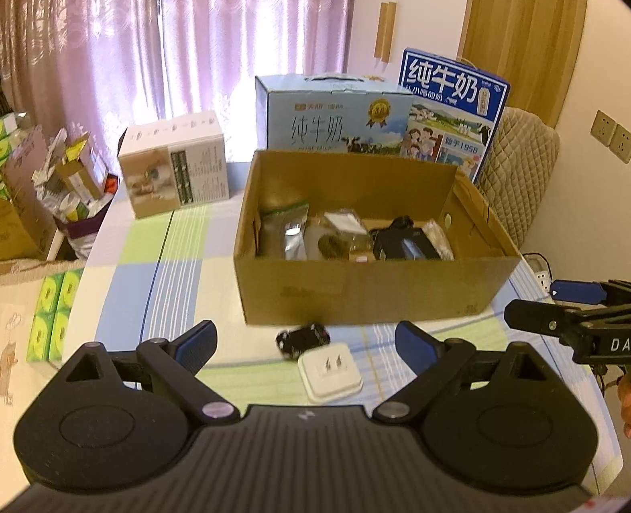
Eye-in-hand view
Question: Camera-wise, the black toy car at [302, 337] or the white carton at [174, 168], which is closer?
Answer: black toy car

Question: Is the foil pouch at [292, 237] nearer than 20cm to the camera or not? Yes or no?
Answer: no

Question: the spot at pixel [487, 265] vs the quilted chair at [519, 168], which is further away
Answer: quilted chair at [519, 168]

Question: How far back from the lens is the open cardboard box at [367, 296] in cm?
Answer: 31.9

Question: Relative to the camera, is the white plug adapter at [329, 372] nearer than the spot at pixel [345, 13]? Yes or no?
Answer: yes

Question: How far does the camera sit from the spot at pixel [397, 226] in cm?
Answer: 47.8

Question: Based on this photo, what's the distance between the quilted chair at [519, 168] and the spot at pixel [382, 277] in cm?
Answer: 73.7

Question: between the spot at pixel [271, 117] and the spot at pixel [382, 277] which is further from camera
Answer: spot at pixel [271, 117]

